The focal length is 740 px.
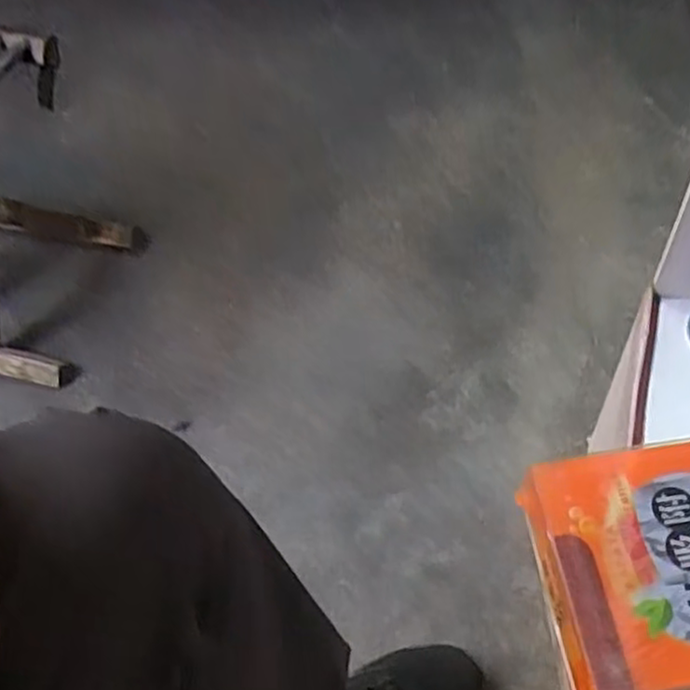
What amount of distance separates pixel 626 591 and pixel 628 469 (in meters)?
0.070

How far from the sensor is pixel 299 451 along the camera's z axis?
2.737 feet

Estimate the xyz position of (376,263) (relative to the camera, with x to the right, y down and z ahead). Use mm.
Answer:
(49, -95, 1034)

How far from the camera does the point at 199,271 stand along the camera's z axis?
3.326ft

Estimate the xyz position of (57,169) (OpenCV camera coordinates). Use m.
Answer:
(-0.436, -0.250, 1.337)

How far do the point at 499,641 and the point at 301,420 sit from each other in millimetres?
341

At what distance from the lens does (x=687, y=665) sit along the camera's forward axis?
31.9 centimetres

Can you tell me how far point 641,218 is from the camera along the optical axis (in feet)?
3.125

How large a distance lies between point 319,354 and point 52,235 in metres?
0.400

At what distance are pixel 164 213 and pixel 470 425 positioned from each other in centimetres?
62.9

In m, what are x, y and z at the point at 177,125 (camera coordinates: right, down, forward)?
(-0.220, -0.283, 1.181)

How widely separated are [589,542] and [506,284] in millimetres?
593

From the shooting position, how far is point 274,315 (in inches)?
38.07

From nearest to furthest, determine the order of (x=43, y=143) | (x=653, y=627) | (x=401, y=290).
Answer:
(x=653, y=627)
(x=401, y=290)
(x=43, y=143)

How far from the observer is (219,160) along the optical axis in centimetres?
117.1

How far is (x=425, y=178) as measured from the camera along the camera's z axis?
108.1 cm

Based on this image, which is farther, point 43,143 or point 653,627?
point 43,143

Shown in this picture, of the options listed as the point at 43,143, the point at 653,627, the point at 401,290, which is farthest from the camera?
the point at 43,143

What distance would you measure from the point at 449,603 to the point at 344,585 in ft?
0.353

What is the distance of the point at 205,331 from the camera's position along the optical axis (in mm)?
980

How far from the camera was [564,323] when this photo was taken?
89.7 cm
